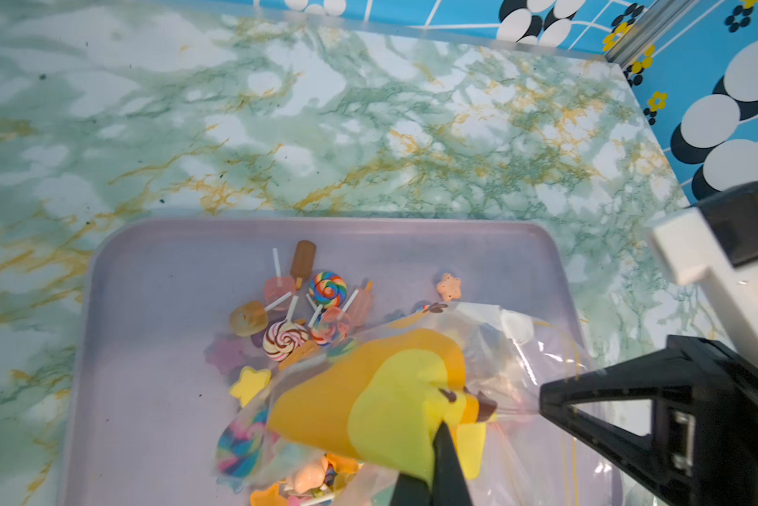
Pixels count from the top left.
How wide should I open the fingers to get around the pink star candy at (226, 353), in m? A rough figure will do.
I'd put it at 0.02 m.
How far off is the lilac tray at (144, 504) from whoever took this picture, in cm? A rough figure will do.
Depth: 18 cm.
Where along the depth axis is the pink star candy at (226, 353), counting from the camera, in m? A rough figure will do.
I'd estimate 0.21 m.
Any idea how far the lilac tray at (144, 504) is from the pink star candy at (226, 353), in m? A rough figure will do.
That's roughly 0.08 m.
